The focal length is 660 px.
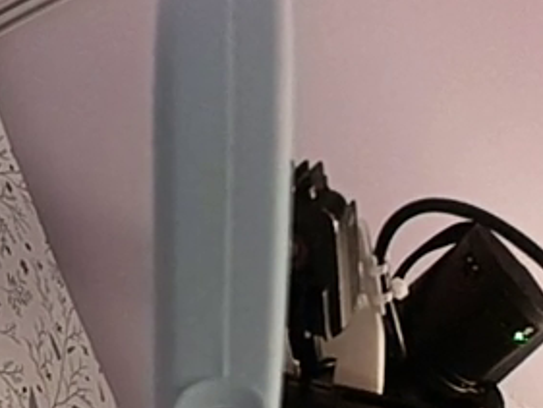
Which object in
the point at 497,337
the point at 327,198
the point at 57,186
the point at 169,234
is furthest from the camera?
the point at 57,186

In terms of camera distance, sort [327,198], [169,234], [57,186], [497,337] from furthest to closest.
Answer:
[57,186], [497,337], [327,198], [169,234]

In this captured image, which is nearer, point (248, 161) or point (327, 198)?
point (248, 161)

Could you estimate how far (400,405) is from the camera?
22.2 centimetres

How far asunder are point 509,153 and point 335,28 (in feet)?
0.910

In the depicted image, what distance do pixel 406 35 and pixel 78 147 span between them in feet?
1.470

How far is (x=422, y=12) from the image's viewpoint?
32.51 inches

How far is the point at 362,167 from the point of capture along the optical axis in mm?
823

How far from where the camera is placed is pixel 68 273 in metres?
0.808

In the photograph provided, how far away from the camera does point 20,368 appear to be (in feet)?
1.821

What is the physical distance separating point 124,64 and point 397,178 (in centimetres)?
37.7

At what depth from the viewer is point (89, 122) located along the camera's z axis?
2.684 feet

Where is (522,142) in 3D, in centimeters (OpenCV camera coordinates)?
(33.0, -8.0, 82.2)

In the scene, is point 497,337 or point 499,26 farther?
point 499,26

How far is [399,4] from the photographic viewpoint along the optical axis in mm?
826

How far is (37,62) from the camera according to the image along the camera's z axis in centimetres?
82.0

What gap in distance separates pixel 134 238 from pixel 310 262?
0.636m

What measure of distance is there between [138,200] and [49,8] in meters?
0.288

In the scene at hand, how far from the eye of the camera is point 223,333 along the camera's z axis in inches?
2.19

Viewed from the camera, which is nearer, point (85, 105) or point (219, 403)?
point (219, 403)

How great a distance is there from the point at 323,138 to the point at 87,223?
1.039ft

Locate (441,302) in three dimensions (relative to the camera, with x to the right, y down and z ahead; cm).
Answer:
(7.4, 4.2, 27.7)

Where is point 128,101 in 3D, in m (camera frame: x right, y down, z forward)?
(-0.182, -0.131, 0.821)
